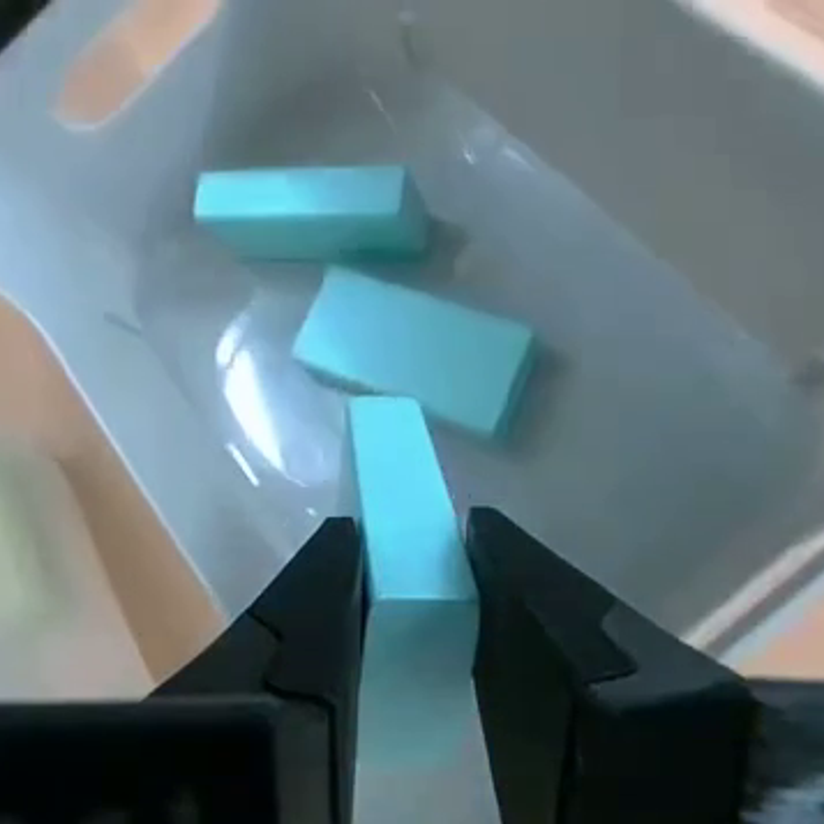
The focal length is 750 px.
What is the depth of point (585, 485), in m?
0.19
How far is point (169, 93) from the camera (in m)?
0.21
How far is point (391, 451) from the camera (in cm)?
12.7
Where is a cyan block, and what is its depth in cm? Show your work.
Position in the image: (289, 211)
Opposite edges: (310, 170), (312, 260)
Apparent size = √((312 - 310)² + (260 - 170)²) = 90 px
Real size ≈ 2.6 cm
Depth = focal length × real size / apparent size = 750 × 2.6 / 90 = 21.7 cm
